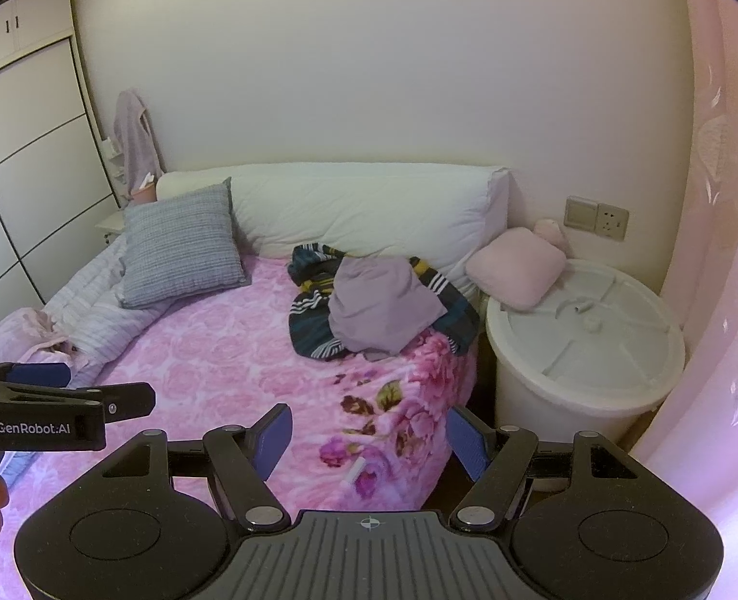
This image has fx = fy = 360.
Prompt: In terms of depth, which comes first from the camera: the point at 538,58 or the point at 160,189?
Response: The point at 538,58.

Prompt: Is the point at 518,411 more in the foreground than the point at 402,177?
Response: Yes.

Prompt: Looking at this photo, what's the depth of the point at 370,504, in centimeters?
Response: Approximately 59.1 centimetres.

Prompt: Which lies at the greater depth: the point at 218,133 or the point at 606,404?
Response: The point at 218,133.

Prompt: Distance between the point at 606,404 and the point at 218,133 please
(Unit: centimeters)
Response: Approximately 159.6 centimetres.

